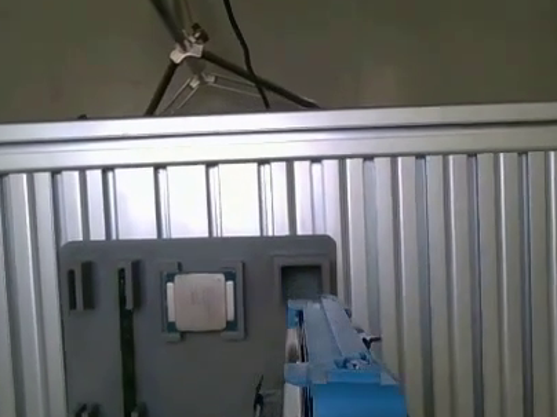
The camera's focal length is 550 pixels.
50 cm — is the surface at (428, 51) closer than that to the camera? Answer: nope
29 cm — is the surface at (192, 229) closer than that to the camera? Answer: nope
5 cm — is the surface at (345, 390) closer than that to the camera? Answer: nope
